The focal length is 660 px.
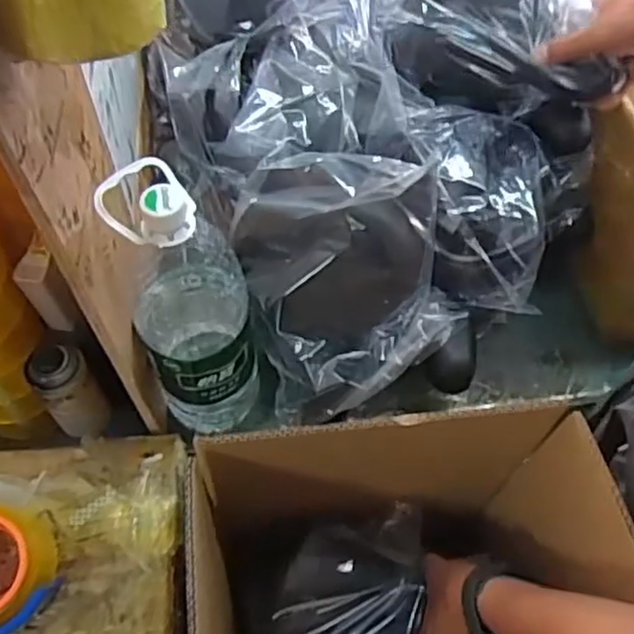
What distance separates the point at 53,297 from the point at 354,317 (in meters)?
0.27

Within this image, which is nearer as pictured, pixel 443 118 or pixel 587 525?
pixel 587 525

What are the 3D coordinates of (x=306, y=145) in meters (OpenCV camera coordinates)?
(-0.011, -0.171, 0.654)

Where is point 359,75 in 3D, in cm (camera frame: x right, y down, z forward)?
(4.5, -25.5, 69.1)

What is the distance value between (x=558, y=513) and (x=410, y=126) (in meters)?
0.37

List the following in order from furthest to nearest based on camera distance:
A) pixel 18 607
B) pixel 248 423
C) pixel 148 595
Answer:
pixel 248 423 > pixel 148 595 > pixel 18 607

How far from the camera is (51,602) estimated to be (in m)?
0.54

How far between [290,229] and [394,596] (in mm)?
366

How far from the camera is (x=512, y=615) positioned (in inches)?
19.23

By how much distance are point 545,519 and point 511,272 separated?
234 mm

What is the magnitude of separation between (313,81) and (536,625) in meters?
0.54

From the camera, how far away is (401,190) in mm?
570

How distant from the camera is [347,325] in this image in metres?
0.62

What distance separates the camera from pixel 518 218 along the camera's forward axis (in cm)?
63.8

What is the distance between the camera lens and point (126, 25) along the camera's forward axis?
31.2cm

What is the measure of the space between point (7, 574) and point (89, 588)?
6.7cm

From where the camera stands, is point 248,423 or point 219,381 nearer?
point 219,381

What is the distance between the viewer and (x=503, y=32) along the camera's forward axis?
2.123 ft

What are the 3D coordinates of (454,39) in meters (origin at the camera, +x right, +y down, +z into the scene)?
(0.136, -0.275, 0.648)

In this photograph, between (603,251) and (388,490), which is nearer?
(388,490)

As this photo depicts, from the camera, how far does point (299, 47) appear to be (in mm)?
698

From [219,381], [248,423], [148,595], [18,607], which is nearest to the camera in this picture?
[18,607]

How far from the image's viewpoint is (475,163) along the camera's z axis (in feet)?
2.06
